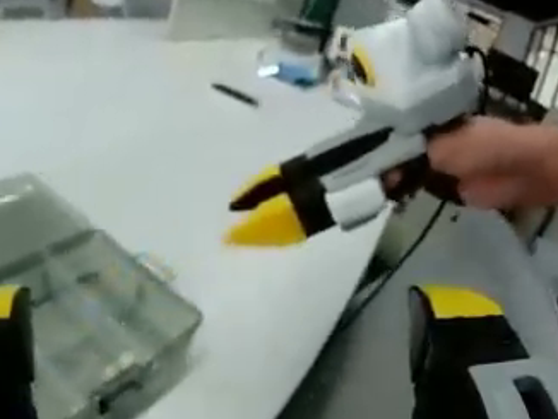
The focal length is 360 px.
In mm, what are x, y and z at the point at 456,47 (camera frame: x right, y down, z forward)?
(106, -86, 178)

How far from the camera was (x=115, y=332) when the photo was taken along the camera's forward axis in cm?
20.1

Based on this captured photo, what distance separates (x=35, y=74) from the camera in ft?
1.80

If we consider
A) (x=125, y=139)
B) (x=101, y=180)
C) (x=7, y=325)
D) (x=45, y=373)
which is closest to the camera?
(x=7, y=325)

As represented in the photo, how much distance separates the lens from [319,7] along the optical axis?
6.153 ft

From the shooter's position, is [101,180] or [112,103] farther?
[112,103]

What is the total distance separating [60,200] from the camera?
28.8cm

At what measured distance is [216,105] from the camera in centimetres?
68.7

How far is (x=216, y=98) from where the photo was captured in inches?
28.16

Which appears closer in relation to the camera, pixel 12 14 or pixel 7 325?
pixel 7 325

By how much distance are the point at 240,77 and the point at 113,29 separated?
0.51 metres

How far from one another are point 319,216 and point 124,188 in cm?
26.1

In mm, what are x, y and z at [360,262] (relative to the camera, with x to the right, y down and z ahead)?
(96, 64, 422)

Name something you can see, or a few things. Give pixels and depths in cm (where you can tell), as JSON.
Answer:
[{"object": "clear plastic box", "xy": [43, 289]}, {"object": "black pen", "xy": [235, 94], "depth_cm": 75.0}]

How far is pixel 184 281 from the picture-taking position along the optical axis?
12.42 inches

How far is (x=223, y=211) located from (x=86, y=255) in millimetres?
184

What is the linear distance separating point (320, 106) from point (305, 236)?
0.72 m

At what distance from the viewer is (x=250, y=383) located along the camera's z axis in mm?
256
